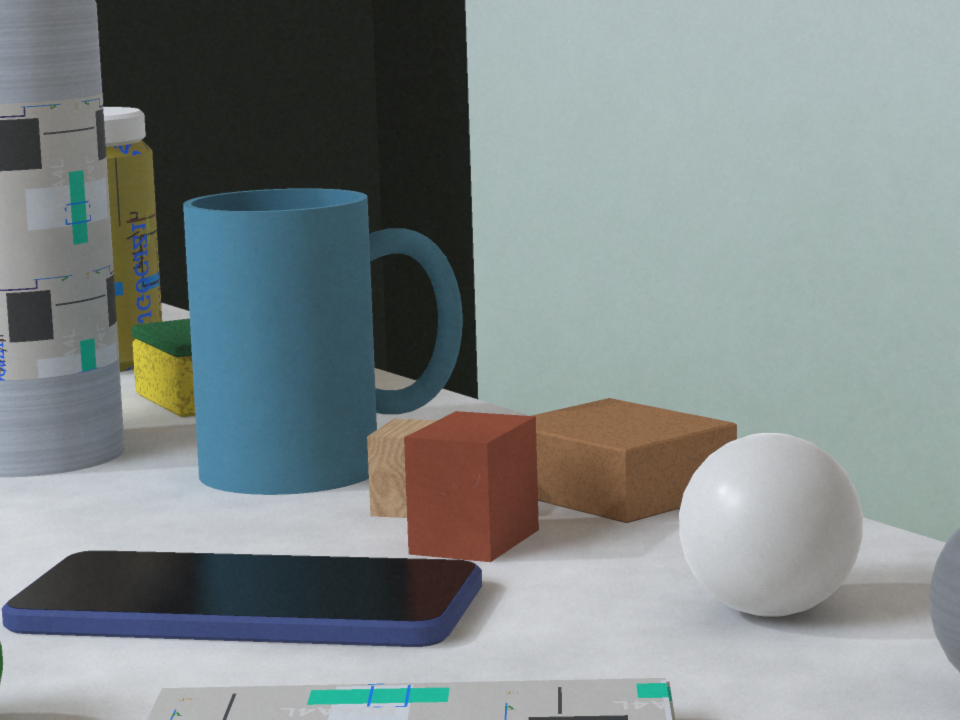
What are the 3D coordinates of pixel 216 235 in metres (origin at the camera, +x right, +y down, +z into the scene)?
(-0.100, -0.047, 0.862)

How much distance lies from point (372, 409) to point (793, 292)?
48.3cm

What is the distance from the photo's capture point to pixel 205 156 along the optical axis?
330.0 centimetres

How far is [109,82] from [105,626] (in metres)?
2.575

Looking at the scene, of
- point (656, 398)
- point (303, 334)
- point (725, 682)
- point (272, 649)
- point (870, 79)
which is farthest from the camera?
point (656, 398)

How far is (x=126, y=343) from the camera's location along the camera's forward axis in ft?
3.664

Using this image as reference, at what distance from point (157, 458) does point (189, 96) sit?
2.386 meters

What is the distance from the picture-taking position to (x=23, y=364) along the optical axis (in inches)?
35.75

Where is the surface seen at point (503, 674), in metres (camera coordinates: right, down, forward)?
(0.007, 0.092, 0.662)

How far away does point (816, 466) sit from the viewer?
2.257 feet

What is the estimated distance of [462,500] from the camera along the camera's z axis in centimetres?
77.5

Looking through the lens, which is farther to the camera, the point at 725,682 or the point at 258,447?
the point at 258,447

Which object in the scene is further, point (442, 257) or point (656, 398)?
point (656, 398)

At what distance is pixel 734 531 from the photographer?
68.1cm

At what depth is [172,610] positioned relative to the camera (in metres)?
0.705

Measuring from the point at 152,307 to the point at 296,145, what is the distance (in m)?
2.269

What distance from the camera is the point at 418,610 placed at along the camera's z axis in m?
0.697
